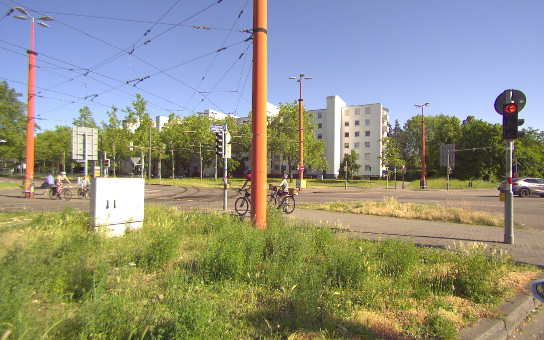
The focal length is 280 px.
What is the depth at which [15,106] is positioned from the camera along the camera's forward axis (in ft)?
187

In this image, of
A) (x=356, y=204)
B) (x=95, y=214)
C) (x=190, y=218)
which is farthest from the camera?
(x=356, y=204)

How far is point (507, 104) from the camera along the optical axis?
6356mm

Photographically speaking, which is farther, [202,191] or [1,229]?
[202,191]

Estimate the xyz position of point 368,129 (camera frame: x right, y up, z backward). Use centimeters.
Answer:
(2388, 1023, -7048)

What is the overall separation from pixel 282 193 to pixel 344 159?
167 ft

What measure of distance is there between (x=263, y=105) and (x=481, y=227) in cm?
717

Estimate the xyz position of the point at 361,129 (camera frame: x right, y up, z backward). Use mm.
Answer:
(22256, 10337, -71375)

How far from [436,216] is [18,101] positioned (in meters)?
75.7

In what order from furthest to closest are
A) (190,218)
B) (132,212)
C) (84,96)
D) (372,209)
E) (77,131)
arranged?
(77,131) → (84,96) → (372,209) → (190,218) → (132,212)

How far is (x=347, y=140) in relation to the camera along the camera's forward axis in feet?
239

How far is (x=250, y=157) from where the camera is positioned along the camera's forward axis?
7.61 metres

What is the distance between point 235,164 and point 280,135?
92.0 feet

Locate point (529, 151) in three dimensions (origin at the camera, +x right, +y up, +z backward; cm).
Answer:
(5624, 443, -6139)

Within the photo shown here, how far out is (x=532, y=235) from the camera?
722cm

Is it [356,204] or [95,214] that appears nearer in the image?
[95,214]

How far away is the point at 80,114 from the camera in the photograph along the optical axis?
2175 inches

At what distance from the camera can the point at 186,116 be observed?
204 ft

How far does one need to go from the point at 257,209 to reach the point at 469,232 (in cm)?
574

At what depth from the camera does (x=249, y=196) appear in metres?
7.71

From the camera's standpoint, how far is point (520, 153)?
60.6 meters

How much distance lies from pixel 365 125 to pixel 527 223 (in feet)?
213

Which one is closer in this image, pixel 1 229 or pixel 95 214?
pixel 95 214
